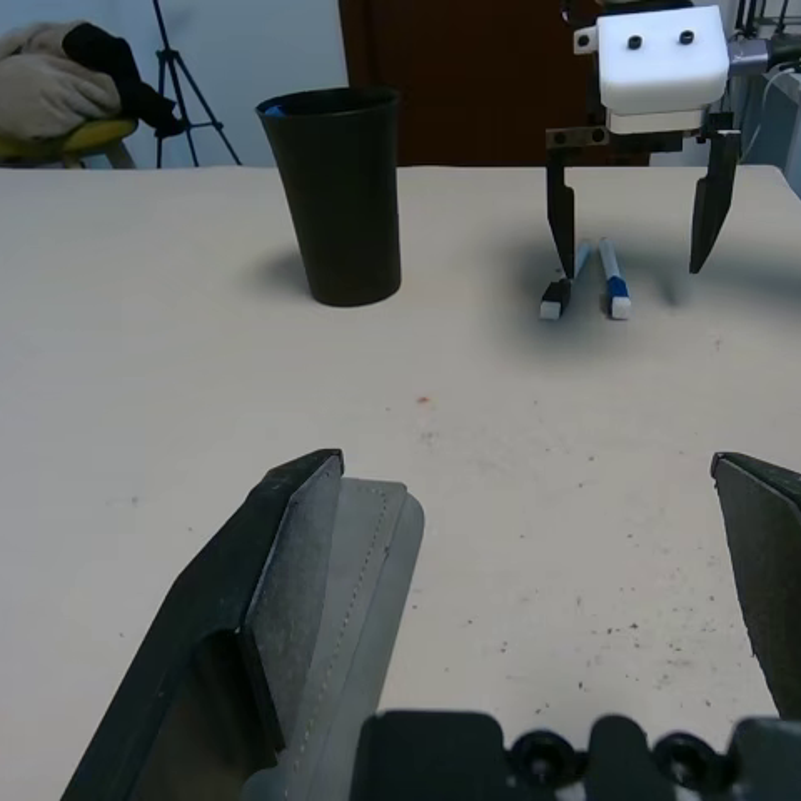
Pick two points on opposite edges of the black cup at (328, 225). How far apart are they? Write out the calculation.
Real span ≈ 13.0 cm
Opposite edges: (327, 91), (330, 304)
Span in pixels = √((330 − 327)² + (304 − 91)²) = 213 px
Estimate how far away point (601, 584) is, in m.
0.221
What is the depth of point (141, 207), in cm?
60.6
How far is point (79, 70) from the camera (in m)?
1.341
